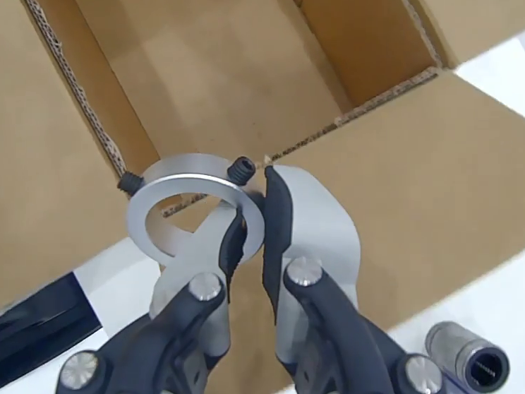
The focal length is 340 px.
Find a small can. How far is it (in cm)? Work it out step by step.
Position in the image: (461, 352)
Opposite edges: (455, 376), (478, 336)
Apparent span = sqrt((478 - 455)^2 + (376 - 336)^2) = 46 px
Actual span: about 4.6 cm
Depth = focal length * actual span / apparent span = 340 * 4.6 / 46 = 34.0 cm
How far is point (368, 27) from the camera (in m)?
0.276
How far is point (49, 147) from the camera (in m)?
0.212
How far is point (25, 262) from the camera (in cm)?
20.5
